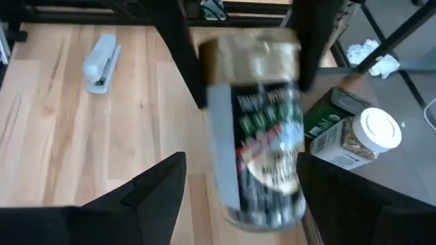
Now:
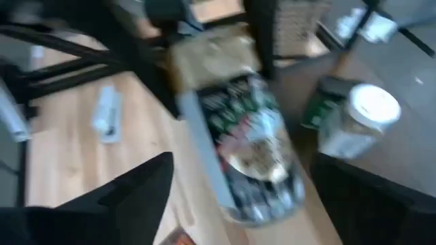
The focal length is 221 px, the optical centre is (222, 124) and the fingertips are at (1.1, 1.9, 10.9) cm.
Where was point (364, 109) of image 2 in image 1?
[370, 131]
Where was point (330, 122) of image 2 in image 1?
[330, 135]
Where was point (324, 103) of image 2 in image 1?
[330, 116]
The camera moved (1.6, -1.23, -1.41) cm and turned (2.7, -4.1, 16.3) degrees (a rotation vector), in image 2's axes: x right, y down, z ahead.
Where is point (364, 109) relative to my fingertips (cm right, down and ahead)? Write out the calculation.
Match in image 1: (370, 131)
Lens distortion: small
Corrected for the turn = (370, 131) rotated by (-2.7, 4.1, -16.3) degrees = (391, 96)
Parallax in x = 391 - 364 = 27 px
Pixels from centre = 391 - 222 = 169 px
Depth = (focal length * move right - pixels from centre * move ahead) / parallax = (221 * 1.6 - 169 * (-1.41)) / 27 = (353.6 - (-238.29)) / 27 = 591.89 / 27 = 21.9 cm
Right of the camera = (x - centre x) * depth / focal length = (364 - 222) * 21.9 / 221 = 14.1 cm
Down from the camera = (y - centre y) * depth / focal length = (109 - 124) * 21.9 / 221 = -1.5 cm
From the fingertips = (right, down, depth) - fingertips = (14.1, -1.5, 21.9) - (1.1, 1.9, 10.9) = (13.0, -3.4, 11.0) cm
Between the fingers? no
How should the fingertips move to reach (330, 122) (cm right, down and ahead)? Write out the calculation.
Match in image 1: (330, 135)
Lens distortion: small
Corrected for the turn = (330, 135) rotated by (-2.7, 4.1, -16.3) degrees = (350, 112)
Parallax in x = 350 - 330 = 20 px
Pixels from centre = 350 - 222 = 128 px
Depth = (focal length * move right - pixels from centre * move ahead) / parallax = (221 * 1.6 - 128 * (-1.41)) / 20 = (353.6 - (-180.48)) / 20 = 534.08 / 20 = 26.7 cm
Right of the camera = (x - centre x) * depth / focal length = (330 - 222) * 26.7 / 221 = 13.0 cm
Down from the camera = (y - centre y) * depth / focal length = (122 - 124) * 26.7 / 221 = -0.2 cm
From the fingertips = (right, down, depth) - fingertips = (13.0, -0.2, 26.7) - (1.1, 1.9, 10.9) = (11.9, -2.1, 15.8) cm
Between the fingers? no
